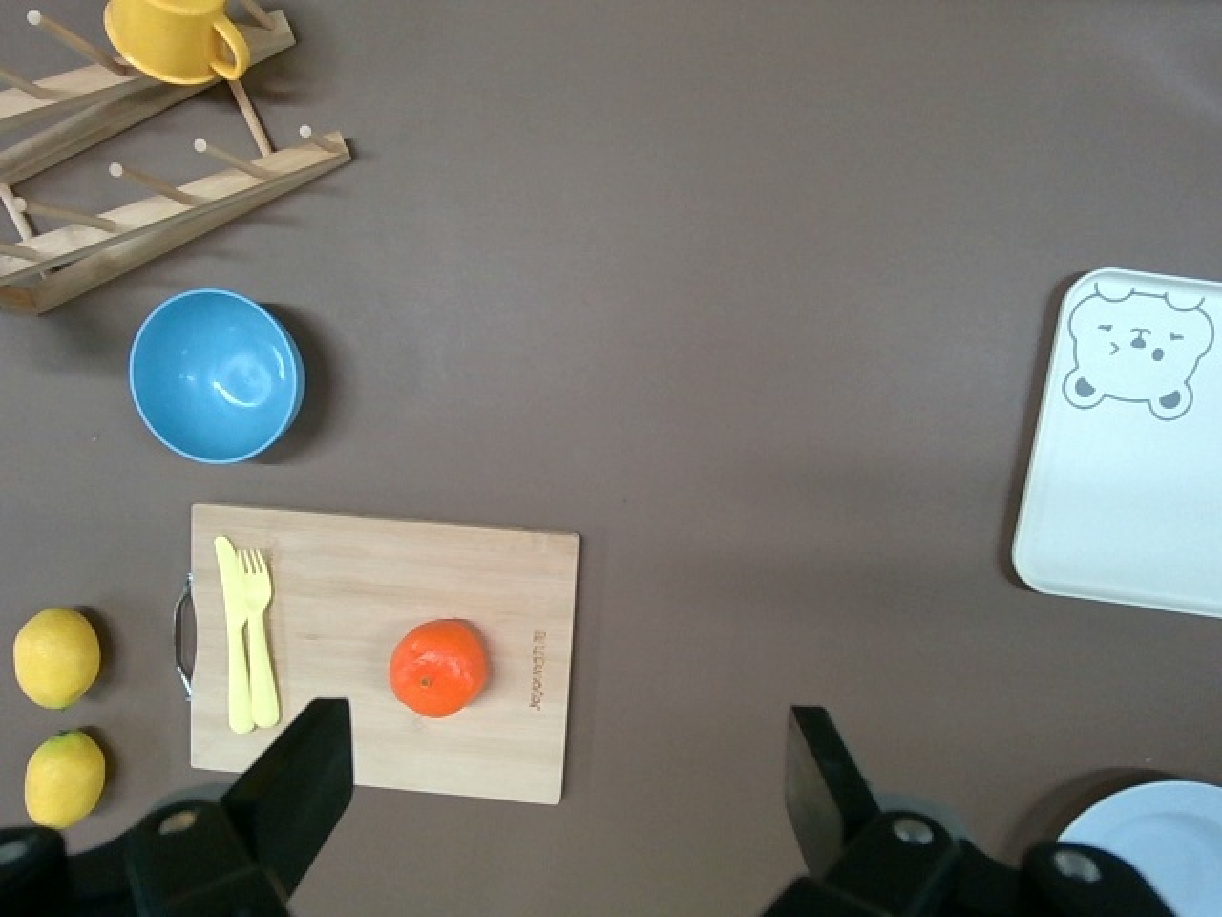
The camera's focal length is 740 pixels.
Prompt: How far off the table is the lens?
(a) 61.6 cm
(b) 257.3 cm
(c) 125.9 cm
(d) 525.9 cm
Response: a

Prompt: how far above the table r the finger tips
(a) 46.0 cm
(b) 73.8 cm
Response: a

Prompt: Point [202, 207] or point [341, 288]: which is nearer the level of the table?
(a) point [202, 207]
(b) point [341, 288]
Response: b

